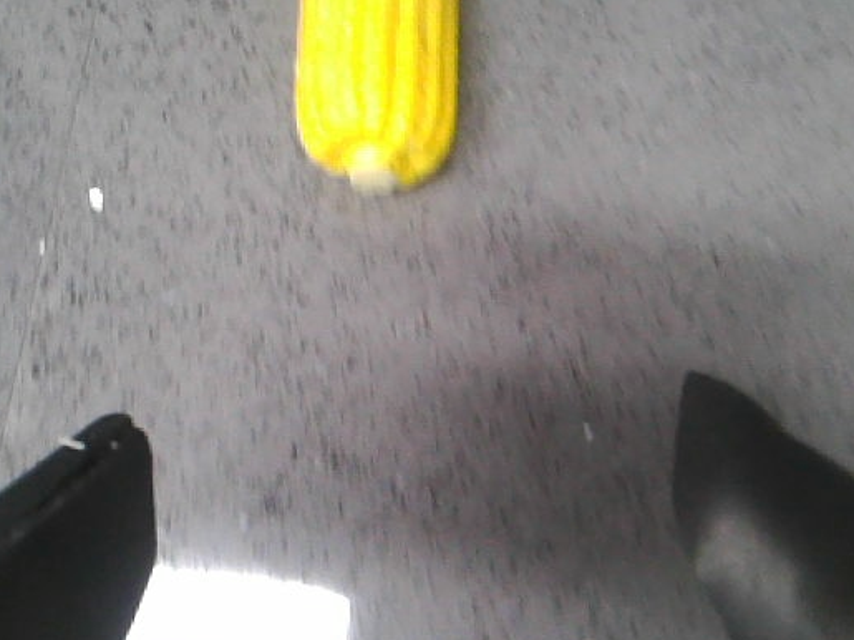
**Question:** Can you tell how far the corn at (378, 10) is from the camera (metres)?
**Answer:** 0.239 metres

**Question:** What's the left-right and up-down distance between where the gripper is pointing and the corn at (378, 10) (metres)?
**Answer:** 0.012 metres to the left and 0.051 metres up

